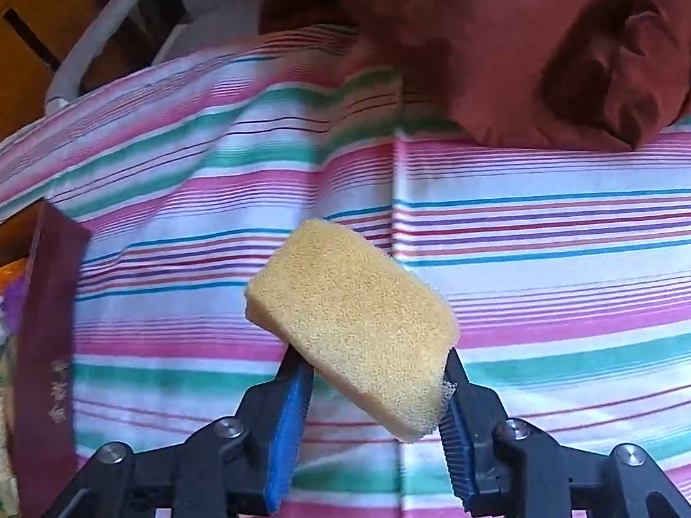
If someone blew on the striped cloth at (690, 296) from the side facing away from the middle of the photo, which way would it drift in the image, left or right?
Left.
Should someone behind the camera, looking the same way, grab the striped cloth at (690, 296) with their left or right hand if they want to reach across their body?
Left.
